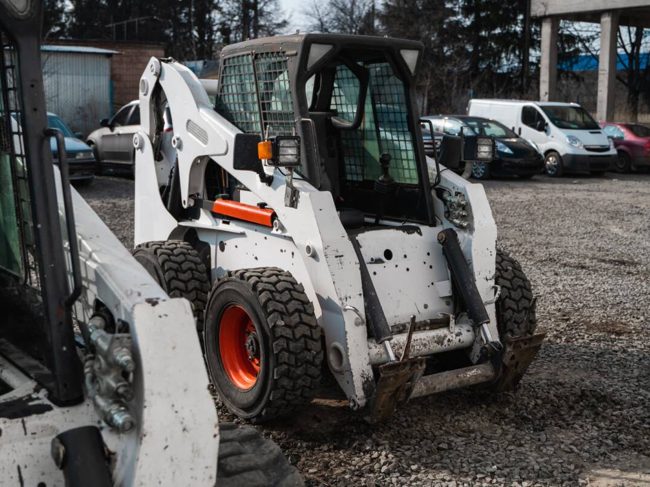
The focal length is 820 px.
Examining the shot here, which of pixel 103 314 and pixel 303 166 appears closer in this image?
pixel 103 314

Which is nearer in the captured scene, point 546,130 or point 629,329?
point 629,329

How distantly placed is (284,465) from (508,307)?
283cm

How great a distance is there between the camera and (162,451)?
86.3 inches

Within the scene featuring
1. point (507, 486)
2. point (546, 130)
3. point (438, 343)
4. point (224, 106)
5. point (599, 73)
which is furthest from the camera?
point (599, 73)

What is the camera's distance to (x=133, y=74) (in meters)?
29.9

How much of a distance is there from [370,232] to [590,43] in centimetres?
3761

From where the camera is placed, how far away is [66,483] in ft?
7.19

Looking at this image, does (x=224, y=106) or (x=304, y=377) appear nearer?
(x=304, y=377)

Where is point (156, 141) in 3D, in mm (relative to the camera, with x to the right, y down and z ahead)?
(-1318, -797, 6352)

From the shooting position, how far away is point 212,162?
5.92 metres

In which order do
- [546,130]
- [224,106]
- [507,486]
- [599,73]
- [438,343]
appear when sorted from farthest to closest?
[599,73], [546,130], [224,106], [438,343], [507,486]

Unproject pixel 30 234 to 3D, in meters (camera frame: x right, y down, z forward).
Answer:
(-0.94, -0.03, 2.59)

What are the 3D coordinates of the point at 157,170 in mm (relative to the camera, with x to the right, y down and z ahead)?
(-1315, -571, 6383)

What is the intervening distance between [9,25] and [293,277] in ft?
9.03

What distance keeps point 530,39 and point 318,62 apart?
114 feet

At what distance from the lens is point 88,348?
2.44 m

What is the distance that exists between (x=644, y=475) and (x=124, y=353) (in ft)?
10.3

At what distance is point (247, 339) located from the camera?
4813 mm

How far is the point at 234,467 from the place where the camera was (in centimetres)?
255

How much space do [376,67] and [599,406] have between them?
8.79 feet

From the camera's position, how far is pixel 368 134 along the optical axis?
5.83 m

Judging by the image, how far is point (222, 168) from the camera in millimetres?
5827
